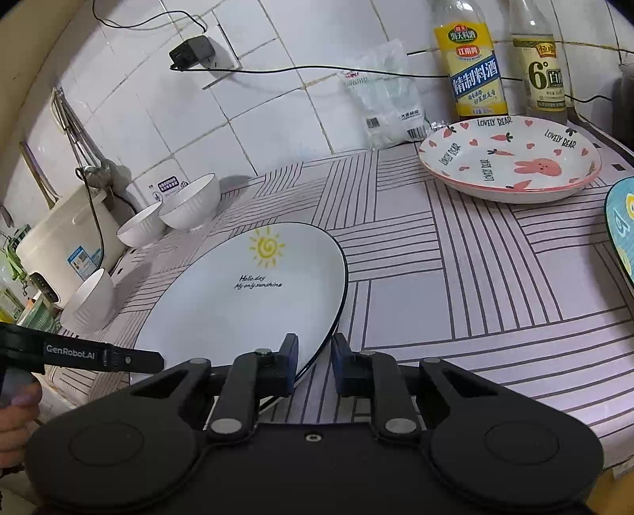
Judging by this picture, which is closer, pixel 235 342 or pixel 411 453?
pixel 411 453

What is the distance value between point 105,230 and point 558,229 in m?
0.77

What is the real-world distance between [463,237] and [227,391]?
0.21m

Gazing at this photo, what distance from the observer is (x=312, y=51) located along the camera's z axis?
359 mm

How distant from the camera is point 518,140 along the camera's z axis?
0.887 feet

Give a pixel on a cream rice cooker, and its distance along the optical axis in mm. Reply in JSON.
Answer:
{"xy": [67, 246], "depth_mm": 457}

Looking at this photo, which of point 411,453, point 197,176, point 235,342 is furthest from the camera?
point 197,176

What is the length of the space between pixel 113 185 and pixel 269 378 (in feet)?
2.50

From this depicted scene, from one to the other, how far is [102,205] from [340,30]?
2.012 feet

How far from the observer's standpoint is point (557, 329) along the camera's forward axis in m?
0.13

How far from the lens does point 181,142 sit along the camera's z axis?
0.51 metres

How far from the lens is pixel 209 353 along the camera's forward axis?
0.21 metres

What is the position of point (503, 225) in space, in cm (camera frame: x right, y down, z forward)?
(15.5, -4.1, 20.4)

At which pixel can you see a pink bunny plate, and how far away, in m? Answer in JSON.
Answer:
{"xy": [510, 159], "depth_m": 0.256}

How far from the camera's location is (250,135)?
1.575 ft

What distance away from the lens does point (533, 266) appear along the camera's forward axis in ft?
0.54

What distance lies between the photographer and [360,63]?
34.1 cm

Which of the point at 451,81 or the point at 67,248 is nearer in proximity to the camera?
the point at 451,81

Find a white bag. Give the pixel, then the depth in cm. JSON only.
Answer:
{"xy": [384, 98], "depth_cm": 34.6}

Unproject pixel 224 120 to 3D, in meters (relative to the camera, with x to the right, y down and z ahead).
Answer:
(-0.162, -0.279, 0.464)

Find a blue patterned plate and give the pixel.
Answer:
(622, 222)
